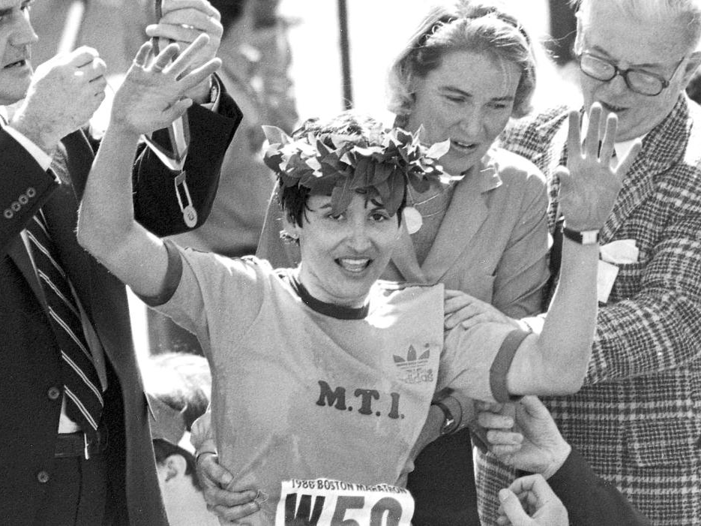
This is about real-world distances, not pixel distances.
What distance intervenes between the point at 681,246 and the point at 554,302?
1.26 m

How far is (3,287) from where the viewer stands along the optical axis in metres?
5.67

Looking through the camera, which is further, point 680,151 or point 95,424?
point 680,151

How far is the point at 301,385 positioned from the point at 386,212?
523 millimetres

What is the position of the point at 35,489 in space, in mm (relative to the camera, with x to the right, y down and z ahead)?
(-703, 505, 5664)

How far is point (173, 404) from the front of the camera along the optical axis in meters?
8.61

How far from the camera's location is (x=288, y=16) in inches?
527

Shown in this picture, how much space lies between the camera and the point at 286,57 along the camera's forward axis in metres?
13.4

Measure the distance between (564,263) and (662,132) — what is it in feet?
5.42

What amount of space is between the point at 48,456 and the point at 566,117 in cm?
292

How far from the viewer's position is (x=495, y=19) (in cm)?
718

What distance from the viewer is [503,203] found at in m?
7.18

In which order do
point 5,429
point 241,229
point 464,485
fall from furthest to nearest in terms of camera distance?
point 241,229 → point 464,485 → point 5,429

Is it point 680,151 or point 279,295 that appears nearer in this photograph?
point 279,295

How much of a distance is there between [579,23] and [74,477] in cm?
264

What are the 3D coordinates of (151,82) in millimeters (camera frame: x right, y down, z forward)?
(-422, -383, 5387)

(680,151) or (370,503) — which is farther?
(680,151)

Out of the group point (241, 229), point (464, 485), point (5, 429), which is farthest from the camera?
point (241, 229)

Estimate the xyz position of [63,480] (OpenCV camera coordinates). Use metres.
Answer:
(-0.66, 0.50, 5.84)

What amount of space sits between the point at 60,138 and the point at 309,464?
41.4 inches

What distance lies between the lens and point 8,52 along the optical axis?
5.74 meters

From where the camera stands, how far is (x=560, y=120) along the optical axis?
8.08 meters

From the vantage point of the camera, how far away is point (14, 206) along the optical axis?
5371mm
